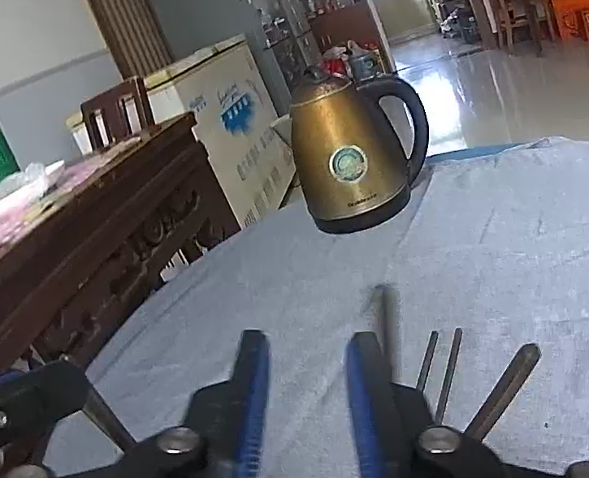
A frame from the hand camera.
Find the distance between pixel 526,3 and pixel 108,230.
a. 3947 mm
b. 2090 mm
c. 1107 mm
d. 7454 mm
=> a
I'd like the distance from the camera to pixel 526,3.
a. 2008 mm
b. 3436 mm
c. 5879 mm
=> b
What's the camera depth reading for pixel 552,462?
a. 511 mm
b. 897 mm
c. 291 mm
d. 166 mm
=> c
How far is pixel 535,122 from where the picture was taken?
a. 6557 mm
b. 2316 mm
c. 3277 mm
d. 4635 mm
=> b
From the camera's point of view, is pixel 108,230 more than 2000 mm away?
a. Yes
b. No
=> b
